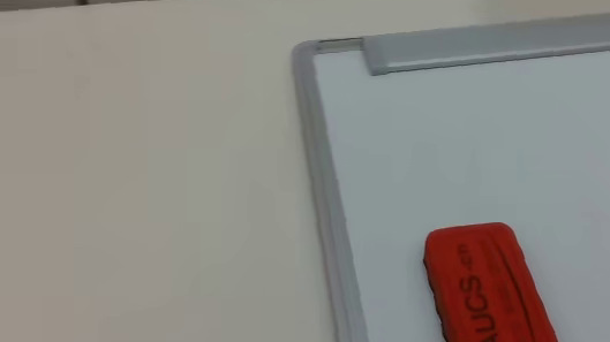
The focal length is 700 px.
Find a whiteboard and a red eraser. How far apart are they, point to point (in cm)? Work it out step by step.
Whiteboard: at (600, 158), depth ≈ 50.4 cm
Red eraser: at (494, 313), depth ≈ 39.6 cm
Gap in the image plane ≈ 13.4 cm
Depth gap = 50.4 - 39.6 = 10.8 cm
Straight-line distance = √(gap in the image plane² + depth gap²) = √(13.4² + 10.8²) = 17.2 cm
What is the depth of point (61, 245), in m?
0.444
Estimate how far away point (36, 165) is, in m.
0.490
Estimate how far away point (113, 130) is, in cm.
51.5
